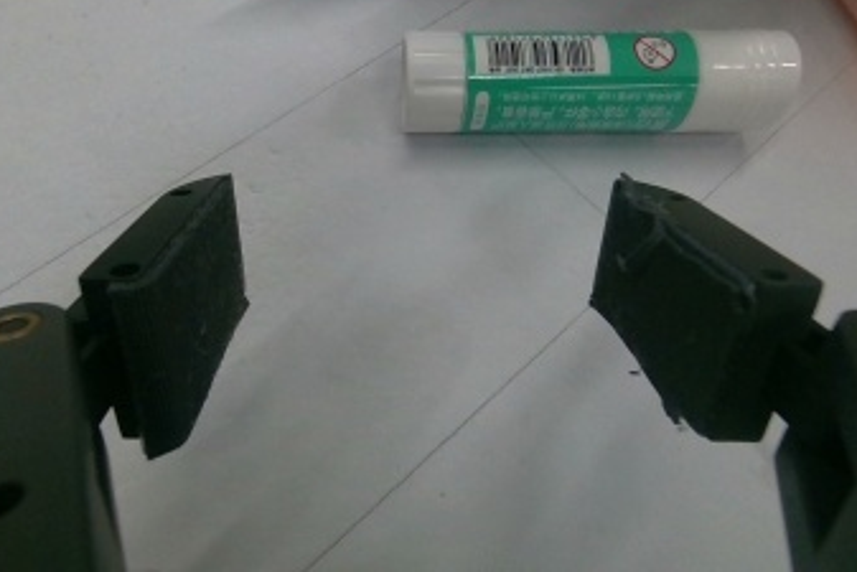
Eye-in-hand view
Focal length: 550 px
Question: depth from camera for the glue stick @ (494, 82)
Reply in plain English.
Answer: In this image, the depth of the glue stick @ (494, 82) is roughly 13.2 cm.

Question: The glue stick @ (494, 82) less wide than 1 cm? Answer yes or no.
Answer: No.

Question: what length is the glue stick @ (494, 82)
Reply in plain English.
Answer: The longest measurement of the glue stick @ (494, 82) is around 9.6 cm.

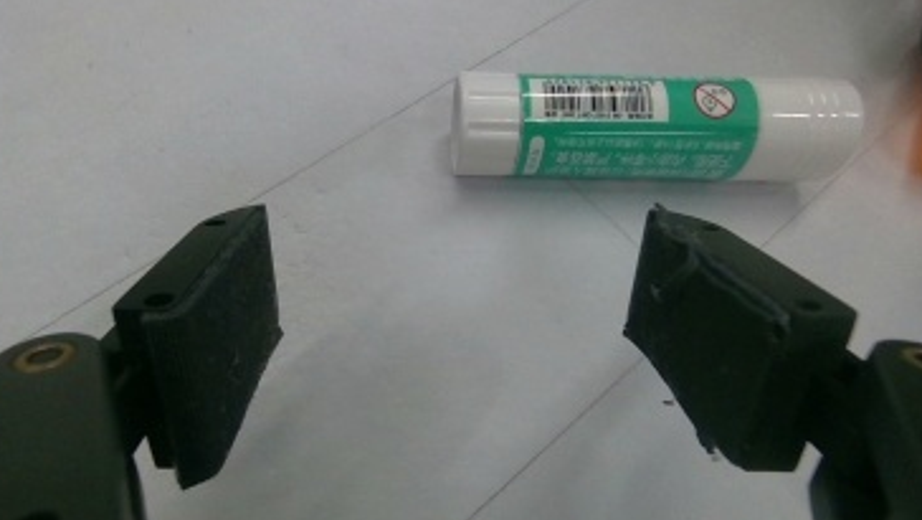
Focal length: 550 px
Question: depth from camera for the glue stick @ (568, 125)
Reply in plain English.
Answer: In this image, the depth of the glue stick @ (568, 125) is roughly 12.8 cm.

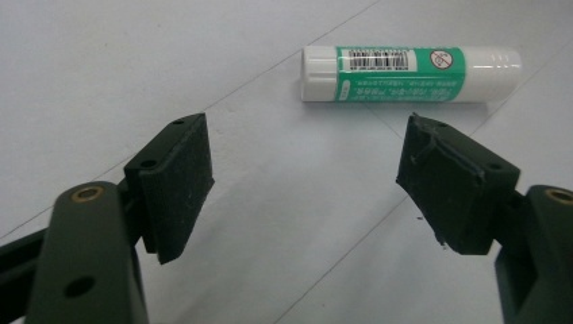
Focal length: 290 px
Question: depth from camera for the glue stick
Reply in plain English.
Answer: In this image, the depth of the glue stick is roughly 12.7 cm.

